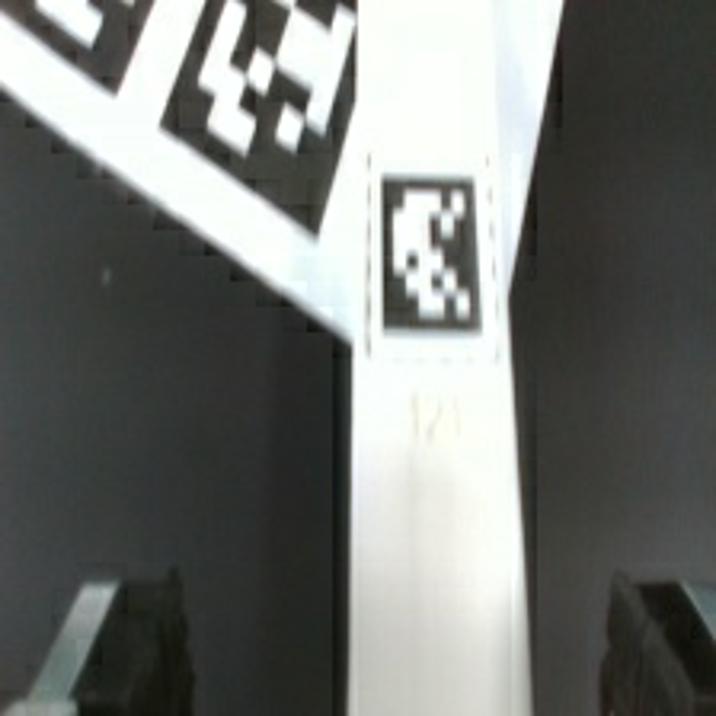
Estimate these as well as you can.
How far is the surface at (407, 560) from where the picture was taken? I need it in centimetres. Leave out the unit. 8.8
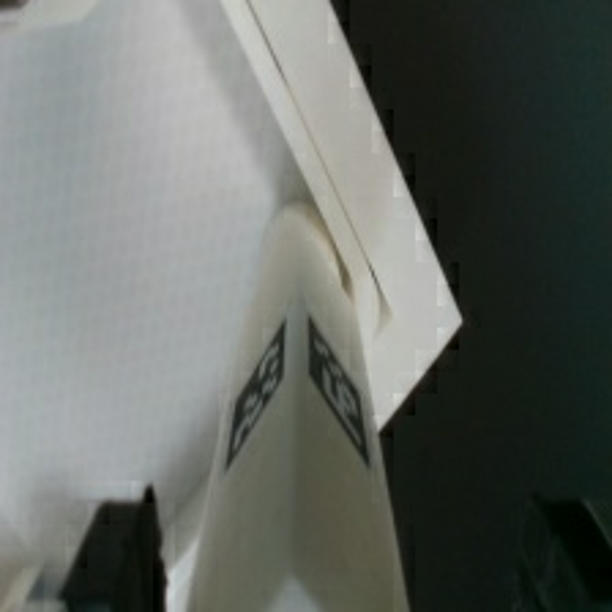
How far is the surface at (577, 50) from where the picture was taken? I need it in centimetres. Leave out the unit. 18.1
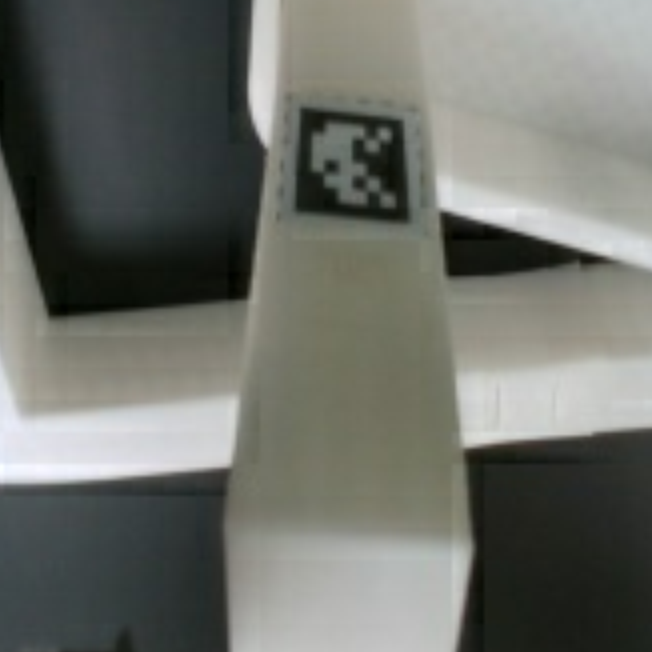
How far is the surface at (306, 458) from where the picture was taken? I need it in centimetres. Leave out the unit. 8.4
